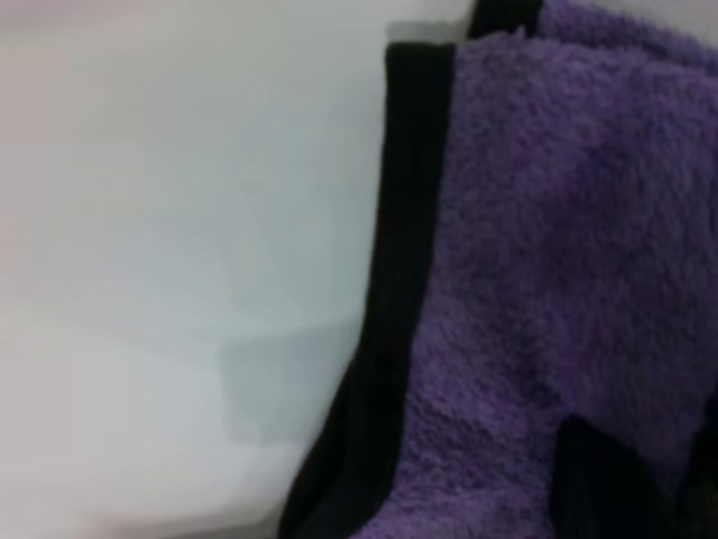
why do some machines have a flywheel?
it stores spinning energy so the machine runs more smoothly.
Please give distance of the rag seen at column 560, row 280 from point column 220, row 493.
8.2 cm
Could you estimate how far point column 125, row 499 is from the camera?
14.6 cm
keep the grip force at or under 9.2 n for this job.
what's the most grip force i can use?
9.2 n
what depth is the rag seen at column 560, row 280 at
12.0 cm
point column 220, row 493 or point column 521, row 179 nearer to camera
point column 521, row 179
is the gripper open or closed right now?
looks open, though it's dark
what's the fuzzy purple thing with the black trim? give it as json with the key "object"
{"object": "cloth"}
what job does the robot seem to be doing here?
it seems to be handling or folding a cloth on a white surface.
